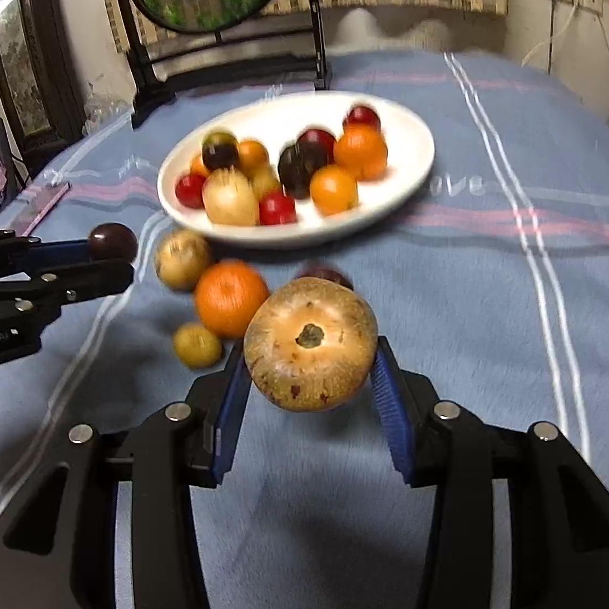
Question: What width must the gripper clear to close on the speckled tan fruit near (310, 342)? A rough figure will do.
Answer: 4 cm

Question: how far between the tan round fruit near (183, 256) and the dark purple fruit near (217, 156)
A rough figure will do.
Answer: 10 cm

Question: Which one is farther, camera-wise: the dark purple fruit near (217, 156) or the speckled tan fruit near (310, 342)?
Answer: the dark purple fruit

